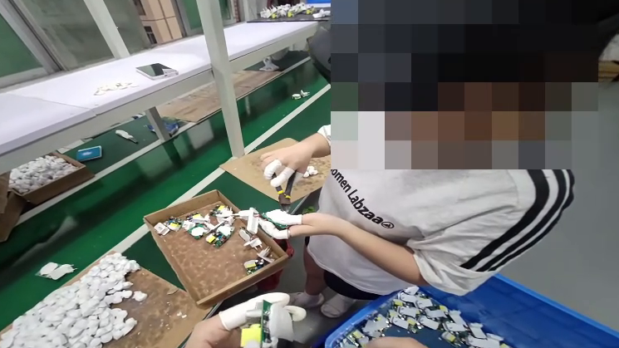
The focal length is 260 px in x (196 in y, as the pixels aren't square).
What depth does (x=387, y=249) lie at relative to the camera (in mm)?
420

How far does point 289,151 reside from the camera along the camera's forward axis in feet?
1.64

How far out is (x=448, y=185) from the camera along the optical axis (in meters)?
0.38

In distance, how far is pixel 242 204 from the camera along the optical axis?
987mm

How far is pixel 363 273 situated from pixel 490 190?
33.9cm

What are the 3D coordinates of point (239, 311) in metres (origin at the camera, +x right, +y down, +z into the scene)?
(-0.055, 0.145, 0.183)

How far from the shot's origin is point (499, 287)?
74.7cm

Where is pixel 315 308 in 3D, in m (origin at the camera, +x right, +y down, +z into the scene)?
(0.026, 0.894, 1.232)

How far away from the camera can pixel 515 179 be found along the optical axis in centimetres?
34.3

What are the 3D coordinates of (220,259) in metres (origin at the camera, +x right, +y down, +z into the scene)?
(-0.242, 0.309, 0.640)

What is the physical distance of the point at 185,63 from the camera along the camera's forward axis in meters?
0.76

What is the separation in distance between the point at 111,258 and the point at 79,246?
20.6cm

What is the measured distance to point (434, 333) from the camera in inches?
33.97

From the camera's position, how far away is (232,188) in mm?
1001
